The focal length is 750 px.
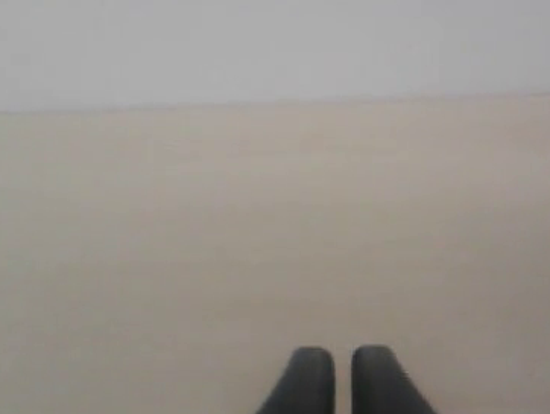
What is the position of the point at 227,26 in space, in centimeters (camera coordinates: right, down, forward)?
(-4.1, -15.7, 66.6)

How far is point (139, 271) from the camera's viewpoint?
492 mm

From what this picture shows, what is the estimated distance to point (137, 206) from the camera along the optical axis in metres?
0.567

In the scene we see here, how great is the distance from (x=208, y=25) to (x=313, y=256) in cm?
27.6

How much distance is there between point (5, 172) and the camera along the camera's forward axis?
63.7cm

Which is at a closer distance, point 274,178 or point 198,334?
point 198,334

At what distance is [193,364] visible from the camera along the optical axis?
40.9 cm

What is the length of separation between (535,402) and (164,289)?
0.762 feet

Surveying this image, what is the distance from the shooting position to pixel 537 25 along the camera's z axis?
0.632 metres

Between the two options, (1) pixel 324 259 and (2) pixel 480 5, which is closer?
(1) pixel 324 259

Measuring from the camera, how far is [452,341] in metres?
0.398

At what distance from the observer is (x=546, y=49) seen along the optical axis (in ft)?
2.109

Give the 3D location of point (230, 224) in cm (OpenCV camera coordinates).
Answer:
(-3.1, 1.2, 53.1)

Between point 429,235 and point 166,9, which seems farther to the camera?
point 166,9

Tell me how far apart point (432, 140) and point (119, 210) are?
9.99 inches

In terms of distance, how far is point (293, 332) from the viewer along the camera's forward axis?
1.382 feet

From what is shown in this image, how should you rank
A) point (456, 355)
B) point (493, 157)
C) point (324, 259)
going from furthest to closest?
1. point (493, 157)
2. point (324, 259)
3. point (456, 355)

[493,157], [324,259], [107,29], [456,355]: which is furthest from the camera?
[107,29]

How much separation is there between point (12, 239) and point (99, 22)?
0.749 ft

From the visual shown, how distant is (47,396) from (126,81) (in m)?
0.373

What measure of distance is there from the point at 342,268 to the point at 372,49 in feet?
0.875

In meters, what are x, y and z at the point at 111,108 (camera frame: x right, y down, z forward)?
(-0.152, -0.092, 0.724)

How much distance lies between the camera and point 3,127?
0.723 metres
